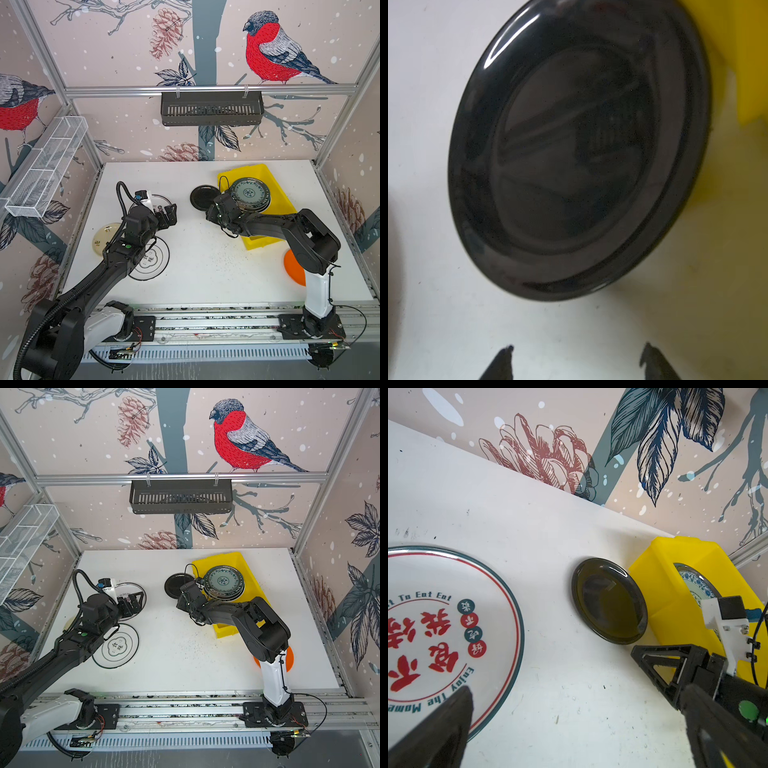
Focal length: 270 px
camera-to-black plate near (x=579, y=136) distance ... 13.5 cm.
point (x=591, y=120) z-depth ... 13.2 cm.
point (x=627, y=240) range from camera ... 10.2 cm.
